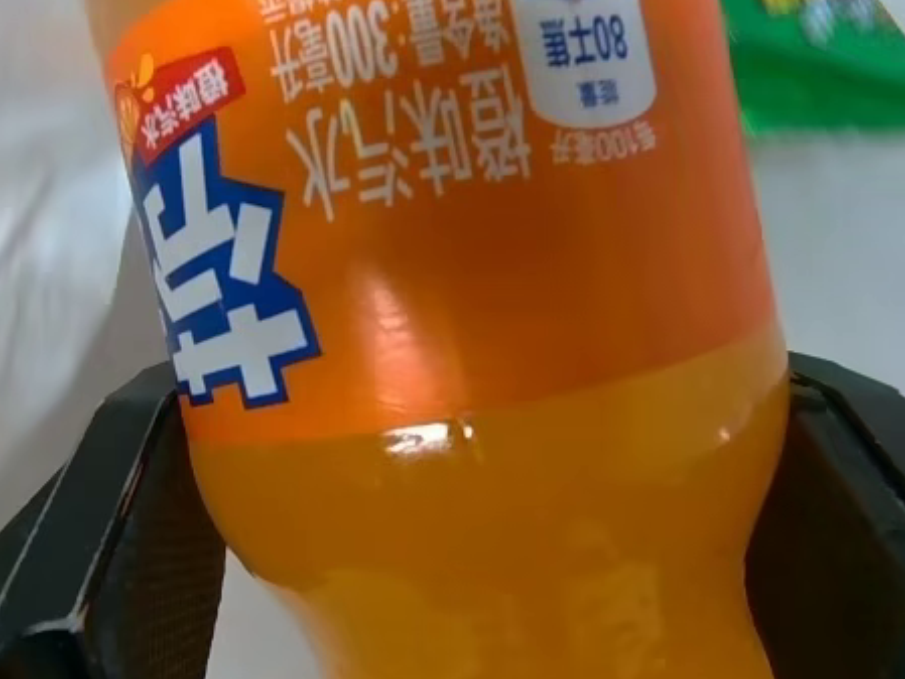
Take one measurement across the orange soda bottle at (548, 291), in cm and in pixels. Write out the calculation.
True size ≈ 5.4 cm
Opposite edges: (174, 362), (765, 251)
Size in the image = √((765 - 174)² + (362 - 251)²) = 601 px
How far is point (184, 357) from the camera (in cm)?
7.0
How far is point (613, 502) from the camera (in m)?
0.062
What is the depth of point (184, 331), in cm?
7.0
